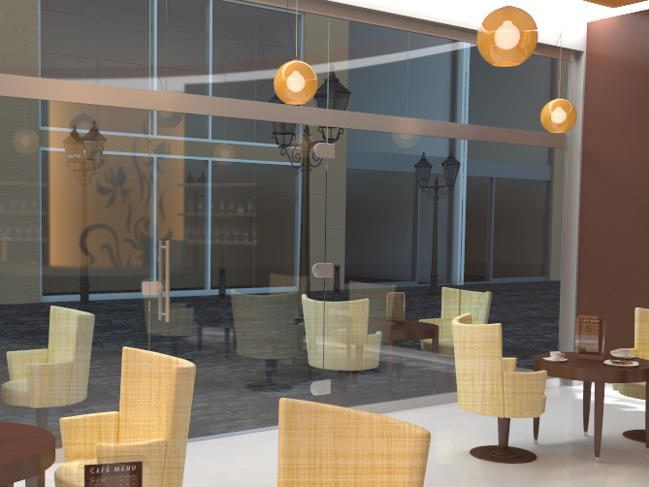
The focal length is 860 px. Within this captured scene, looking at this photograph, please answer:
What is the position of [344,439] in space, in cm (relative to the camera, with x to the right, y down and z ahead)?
(8, 74, 321)

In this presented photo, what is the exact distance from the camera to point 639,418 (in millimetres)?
7767

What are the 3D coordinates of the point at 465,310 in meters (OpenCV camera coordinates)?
(1.34, 0.65, 8.34)

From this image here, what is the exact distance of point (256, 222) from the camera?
269 inches

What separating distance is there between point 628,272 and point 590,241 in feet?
1.76

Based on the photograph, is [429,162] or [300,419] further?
[429,162]

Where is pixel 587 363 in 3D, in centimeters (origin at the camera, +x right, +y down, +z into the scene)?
(195, 89, 650)

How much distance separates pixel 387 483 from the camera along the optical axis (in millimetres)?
3062

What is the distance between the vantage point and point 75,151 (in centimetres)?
588

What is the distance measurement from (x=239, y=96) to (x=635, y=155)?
4252mm

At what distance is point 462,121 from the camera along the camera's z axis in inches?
324

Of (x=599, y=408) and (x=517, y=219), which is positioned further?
(x=517, y=219)

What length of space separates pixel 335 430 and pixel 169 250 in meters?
3.33

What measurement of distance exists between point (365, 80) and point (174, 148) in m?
1.97

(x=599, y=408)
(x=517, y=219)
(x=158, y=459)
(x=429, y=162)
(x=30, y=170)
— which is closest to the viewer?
(x=158, y=459)

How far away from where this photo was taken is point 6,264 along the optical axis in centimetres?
560

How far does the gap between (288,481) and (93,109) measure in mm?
3613

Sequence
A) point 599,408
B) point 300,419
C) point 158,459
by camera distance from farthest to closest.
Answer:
point 599,408 > point 158,459 > point 300,419

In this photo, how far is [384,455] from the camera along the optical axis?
3.09m

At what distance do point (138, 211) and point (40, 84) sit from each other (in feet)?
3.62

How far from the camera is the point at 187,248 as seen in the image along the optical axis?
6445 millimetres

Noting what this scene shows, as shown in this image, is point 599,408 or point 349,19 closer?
point 599,408

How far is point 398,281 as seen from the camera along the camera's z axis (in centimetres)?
778
